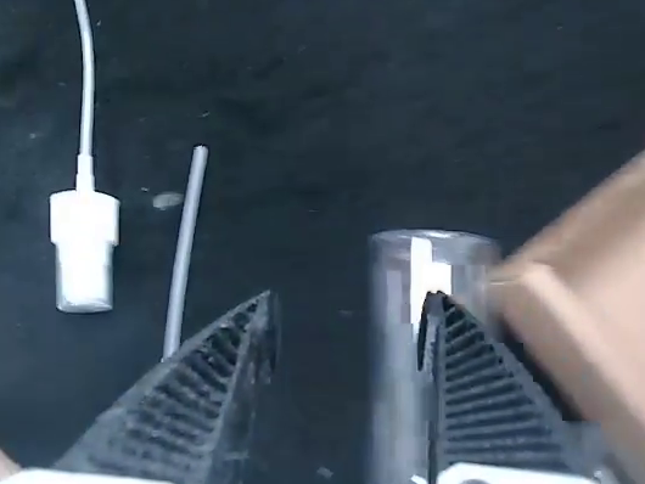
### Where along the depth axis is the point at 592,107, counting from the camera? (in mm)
222 mm

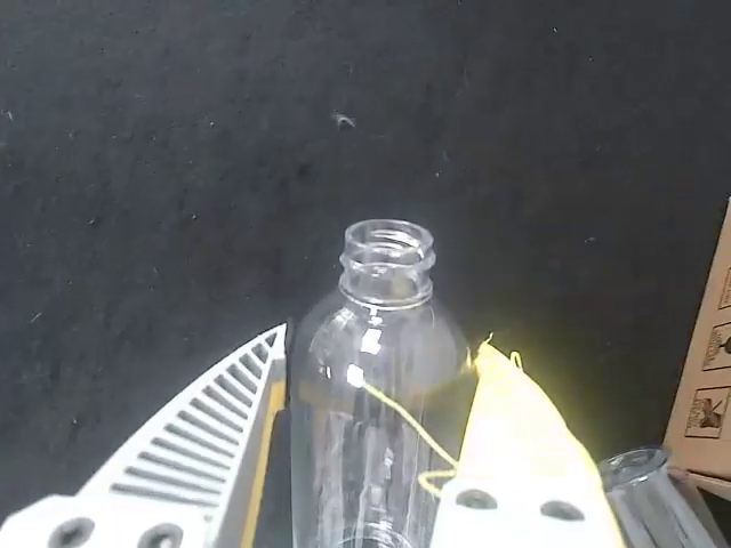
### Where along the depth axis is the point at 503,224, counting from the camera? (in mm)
273 mm

